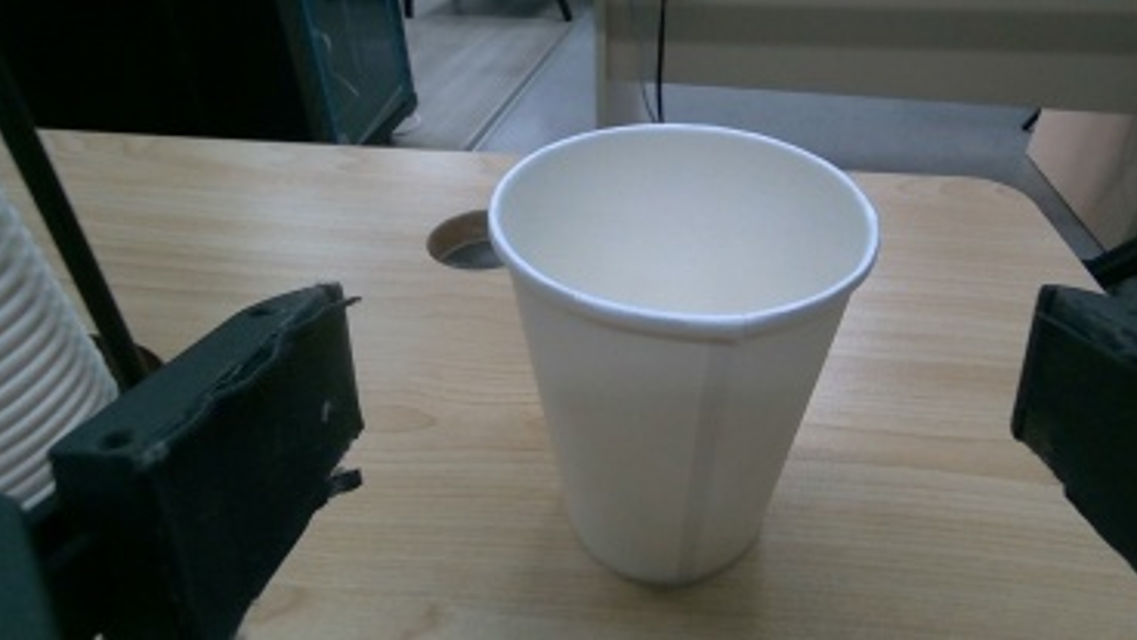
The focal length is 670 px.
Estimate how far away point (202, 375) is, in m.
0.065
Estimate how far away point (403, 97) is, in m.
2.032
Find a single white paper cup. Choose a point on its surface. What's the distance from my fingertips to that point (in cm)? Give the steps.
Where the fingertips would meet: at (681, 307), depth ≈ 11.2 cm
Single white paper cup: at (687, 347), depth ≈ 10.6 cm
Forward = object depth - fingertip depth = 10.6 - 11.2 = -0.6 cm
Right of the fingertips ≈ 0.0 cm
Down from the fingertips ≈ 0.6 cm
Distance = sqrt(forward^2 + right^2 + down^2) = sqrt((-0.6)^2 + 0.0^2 + 0.6^2) = 0.8 cm
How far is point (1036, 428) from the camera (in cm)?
8.3
